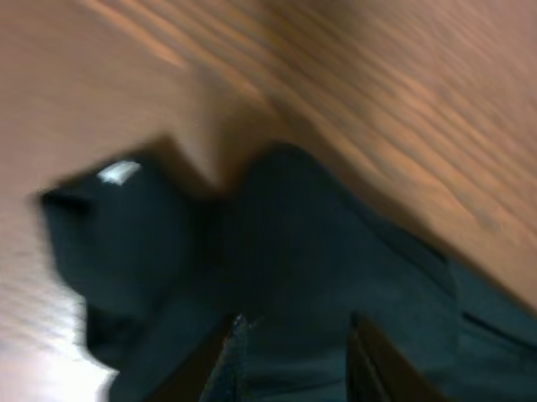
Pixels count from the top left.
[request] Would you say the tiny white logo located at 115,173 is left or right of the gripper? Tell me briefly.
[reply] I'd say left.
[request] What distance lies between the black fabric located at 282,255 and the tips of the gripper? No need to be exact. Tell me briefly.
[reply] Distance is 13 cm.
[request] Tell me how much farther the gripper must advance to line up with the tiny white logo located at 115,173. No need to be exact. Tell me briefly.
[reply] I'd say 12 cm.
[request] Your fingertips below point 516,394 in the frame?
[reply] No.
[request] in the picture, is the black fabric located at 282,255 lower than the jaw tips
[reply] No.
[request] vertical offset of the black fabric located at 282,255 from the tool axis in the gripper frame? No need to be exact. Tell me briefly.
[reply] Go 6 cm down.
